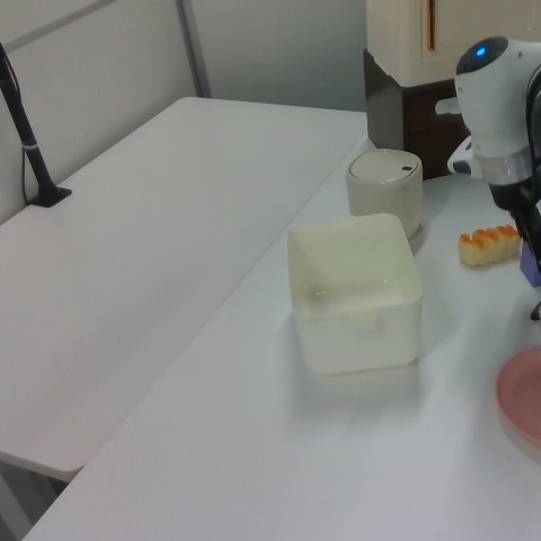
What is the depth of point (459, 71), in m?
0.847
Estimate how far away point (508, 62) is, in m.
0.824
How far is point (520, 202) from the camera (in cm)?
95.2
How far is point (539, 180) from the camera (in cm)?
94.8
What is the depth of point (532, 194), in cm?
94.7
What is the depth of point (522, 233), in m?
0.992
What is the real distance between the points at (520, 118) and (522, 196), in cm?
12.2
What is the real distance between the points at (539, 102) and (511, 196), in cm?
17.7
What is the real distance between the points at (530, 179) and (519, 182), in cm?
2.5
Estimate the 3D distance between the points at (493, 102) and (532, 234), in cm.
20.5
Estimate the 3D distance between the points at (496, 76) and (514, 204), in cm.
20.0
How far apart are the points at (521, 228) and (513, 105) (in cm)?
20.6
